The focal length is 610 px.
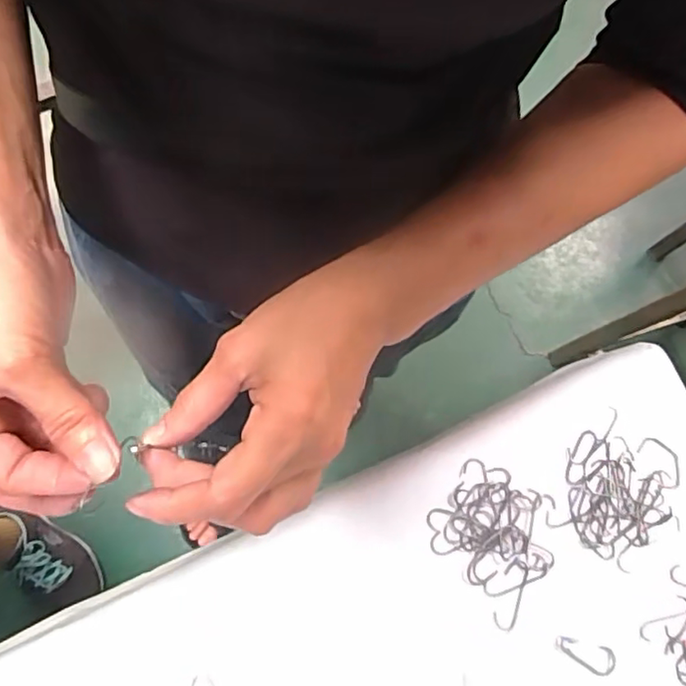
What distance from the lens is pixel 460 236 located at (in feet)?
0.892

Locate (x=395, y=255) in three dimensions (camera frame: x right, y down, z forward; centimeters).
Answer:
(2.3, -3.8, 27.0)

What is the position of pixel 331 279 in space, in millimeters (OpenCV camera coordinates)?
(-5, -28, 269)

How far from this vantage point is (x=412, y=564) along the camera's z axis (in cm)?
39.4

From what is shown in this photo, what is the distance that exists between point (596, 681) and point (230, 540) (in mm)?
243

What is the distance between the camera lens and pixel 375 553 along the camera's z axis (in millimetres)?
393

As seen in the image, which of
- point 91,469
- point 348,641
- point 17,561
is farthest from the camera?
point 17,561

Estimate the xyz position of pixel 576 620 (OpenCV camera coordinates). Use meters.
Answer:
(0.145, 0.172, 0.385)

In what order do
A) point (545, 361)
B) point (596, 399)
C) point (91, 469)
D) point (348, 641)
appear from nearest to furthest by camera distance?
point (91, 469) → point (348, 641) → point (596, 399) → point (545, 361)

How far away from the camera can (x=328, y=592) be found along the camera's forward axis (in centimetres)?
39.0

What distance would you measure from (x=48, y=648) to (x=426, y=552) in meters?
0.240

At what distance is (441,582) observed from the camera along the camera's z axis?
1.287 ft

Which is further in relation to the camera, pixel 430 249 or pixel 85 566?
pixel 85 566

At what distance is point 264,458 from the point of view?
0.748 ft

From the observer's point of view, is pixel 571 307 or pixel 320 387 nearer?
pixel 320 387

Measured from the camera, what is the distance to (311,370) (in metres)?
0.240

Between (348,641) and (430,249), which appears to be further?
(348,641)

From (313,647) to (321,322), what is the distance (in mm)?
234

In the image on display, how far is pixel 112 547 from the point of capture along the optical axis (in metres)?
1.143

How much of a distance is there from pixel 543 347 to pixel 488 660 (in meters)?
0.931

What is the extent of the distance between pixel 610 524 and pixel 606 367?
0.346 ft

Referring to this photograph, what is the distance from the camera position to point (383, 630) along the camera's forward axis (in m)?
0.385

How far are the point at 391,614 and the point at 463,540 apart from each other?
64 mm
